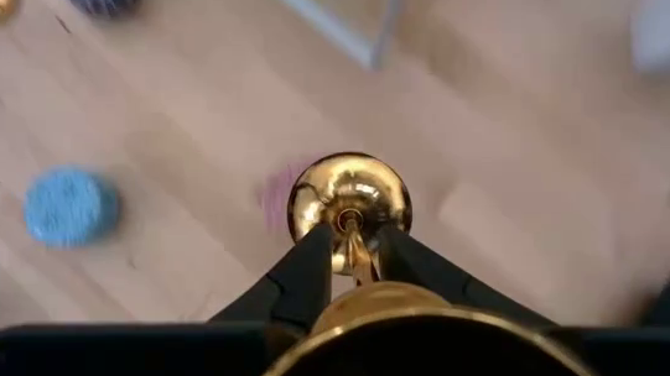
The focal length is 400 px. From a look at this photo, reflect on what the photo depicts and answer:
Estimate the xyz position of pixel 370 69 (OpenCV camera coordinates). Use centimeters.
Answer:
(3.2, -10.6, 35.7)

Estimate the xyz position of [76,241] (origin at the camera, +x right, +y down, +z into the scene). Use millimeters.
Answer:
(-199, 41, 302)

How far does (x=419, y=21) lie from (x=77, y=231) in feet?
1.103

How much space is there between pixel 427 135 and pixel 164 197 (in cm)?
23.4

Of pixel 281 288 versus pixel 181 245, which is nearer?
pixel 281 288

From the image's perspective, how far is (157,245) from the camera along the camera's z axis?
1.100ft

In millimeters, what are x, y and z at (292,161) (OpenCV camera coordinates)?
(-37, -23, 346)

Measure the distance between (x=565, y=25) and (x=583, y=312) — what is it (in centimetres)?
25.1

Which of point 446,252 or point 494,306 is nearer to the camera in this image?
point 494,306

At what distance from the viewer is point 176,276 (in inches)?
13.07

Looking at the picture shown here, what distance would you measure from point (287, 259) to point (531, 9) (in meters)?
0.385

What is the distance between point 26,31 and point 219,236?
0.269 metres

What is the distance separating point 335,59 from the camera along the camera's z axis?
35.9 centimetres

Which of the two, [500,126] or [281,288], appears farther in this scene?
[500,126]

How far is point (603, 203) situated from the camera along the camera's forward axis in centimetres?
34.3

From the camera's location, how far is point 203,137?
34.8cm

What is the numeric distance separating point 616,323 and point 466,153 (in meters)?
0.180

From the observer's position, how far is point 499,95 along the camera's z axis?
1.164 ft

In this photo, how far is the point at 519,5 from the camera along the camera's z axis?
36.6 centimetres

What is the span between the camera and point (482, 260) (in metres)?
0.337

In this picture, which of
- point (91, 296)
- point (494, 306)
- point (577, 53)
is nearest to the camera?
point (494, 306)

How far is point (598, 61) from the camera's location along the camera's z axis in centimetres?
36.0

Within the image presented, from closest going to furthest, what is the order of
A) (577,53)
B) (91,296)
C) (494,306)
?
(494,306) < (91,296) < (577,53)
